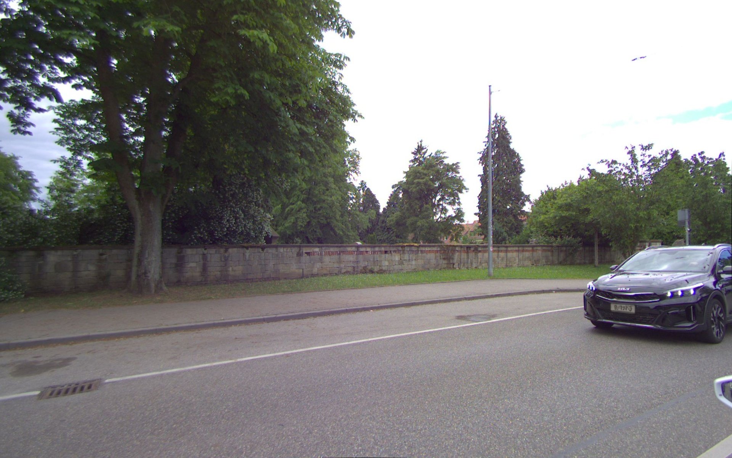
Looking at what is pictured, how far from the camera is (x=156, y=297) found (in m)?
9.71

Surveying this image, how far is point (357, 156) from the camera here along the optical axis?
39316mm

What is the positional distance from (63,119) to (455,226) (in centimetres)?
5100

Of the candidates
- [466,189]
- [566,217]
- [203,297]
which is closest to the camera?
[203,297]

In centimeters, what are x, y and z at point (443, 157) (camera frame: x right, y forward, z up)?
(1047, 5296, 1001)

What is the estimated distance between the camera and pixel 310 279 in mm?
13413

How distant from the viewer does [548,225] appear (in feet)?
93.0

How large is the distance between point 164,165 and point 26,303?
506cm

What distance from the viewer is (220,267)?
1339 cm

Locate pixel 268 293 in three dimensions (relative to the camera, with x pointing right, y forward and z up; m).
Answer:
(-2.84, 10.65, -1.69)

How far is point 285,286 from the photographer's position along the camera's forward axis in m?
11.8

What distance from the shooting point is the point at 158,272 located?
10959 mm

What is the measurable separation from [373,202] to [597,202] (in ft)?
188

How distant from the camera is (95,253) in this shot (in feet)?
37.9

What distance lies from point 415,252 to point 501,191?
38.3 metres

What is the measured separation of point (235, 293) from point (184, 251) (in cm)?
357

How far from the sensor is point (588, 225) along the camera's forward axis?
27.1 m

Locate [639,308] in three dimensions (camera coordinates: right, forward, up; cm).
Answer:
(458, 634, -124)

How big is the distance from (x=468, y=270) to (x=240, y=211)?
409 inches

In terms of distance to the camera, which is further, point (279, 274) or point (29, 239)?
point (279, 274)

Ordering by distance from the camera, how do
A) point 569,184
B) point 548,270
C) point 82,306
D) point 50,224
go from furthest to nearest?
point 569,184, point 548,270, point 50,224, point 82,306

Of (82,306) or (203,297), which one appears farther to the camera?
(203,297)

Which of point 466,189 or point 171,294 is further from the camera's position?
point 466,189
